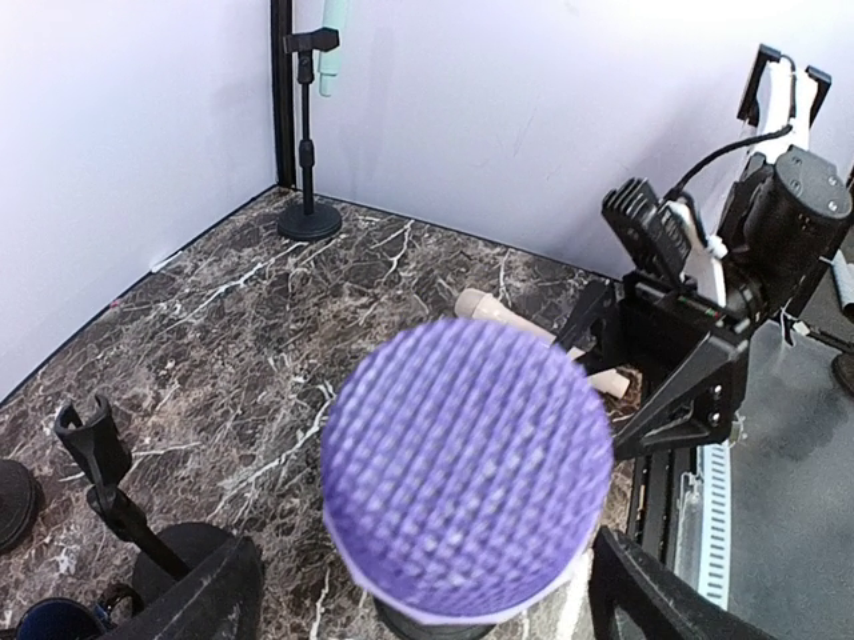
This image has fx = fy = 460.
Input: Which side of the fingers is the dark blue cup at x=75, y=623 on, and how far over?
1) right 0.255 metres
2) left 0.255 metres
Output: 2) left 0.255 metres
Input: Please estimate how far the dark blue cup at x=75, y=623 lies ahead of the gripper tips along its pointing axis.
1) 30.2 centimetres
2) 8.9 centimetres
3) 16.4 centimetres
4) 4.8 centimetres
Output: 4) 4.8 centimetres
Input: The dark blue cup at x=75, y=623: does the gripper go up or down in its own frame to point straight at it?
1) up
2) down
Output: 2) down
